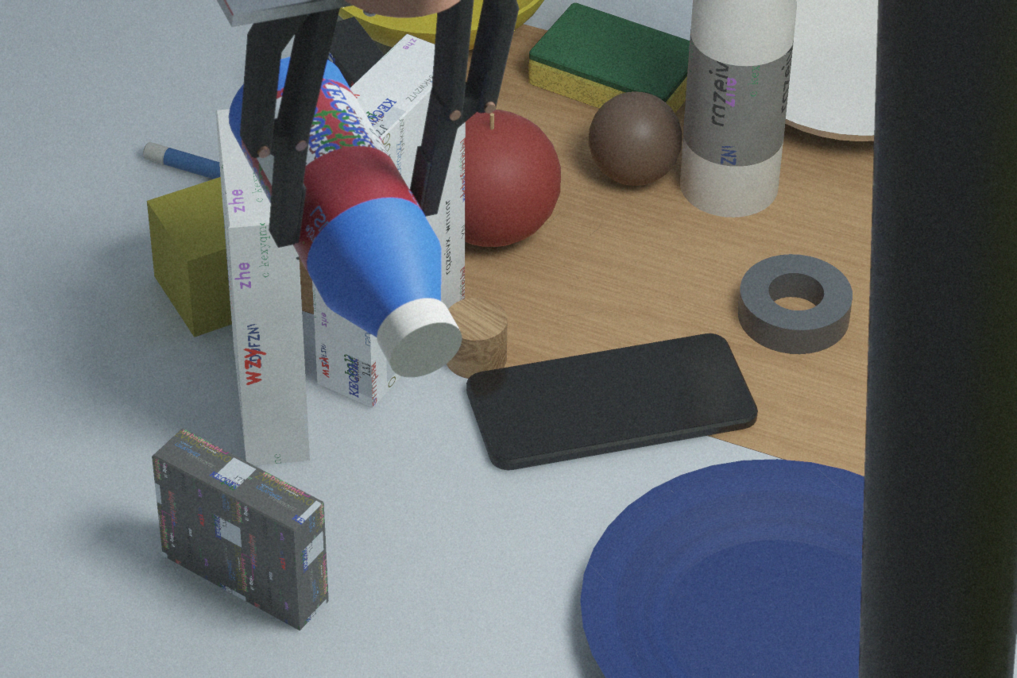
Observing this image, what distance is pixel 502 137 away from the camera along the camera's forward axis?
1619 millimetres

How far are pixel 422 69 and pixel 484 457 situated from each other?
0.22 metres

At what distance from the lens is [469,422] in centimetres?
155.7

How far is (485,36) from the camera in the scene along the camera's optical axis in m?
1.07

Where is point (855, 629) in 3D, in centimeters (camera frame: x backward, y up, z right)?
(-144.5, -15.0, 17.9)

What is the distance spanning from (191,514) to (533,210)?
30.4 cm

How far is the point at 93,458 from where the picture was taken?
1533 millimetres

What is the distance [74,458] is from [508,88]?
40.6cm

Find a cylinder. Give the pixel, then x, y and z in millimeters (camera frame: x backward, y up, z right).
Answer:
[479,337], at (-1562, 1, -16)

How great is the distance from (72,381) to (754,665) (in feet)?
1.39

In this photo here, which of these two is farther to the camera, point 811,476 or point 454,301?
point 454,301

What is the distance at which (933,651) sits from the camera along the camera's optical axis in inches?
38.52

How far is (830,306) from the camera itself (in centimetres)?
160.1

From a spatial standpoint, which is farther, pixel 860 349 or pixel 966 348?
pixel 860 349

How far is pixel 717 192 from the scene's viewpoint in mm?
1674

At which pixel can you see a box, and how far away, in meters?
[241,528], 1.419 meters

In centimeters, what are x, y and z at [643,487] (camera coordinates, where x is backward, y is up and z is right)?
(-152.3, -8.1, 7.3)

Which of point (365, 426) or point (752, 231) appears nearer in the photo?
point (365, 426)

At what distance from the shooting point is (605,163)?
5.508 feet
